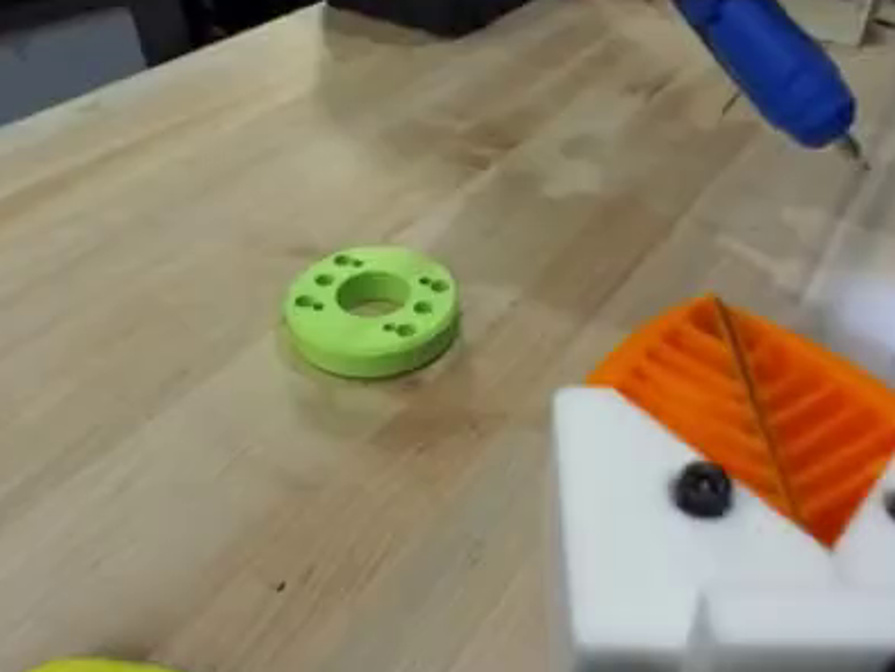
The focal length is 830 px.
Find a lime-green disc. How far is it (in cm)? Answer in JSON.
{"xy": [373, 309], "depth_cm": 44.7}
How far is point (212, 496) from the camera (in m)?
0.35
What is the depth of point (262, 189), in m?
0.55
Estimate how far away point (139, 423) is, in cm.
38.1
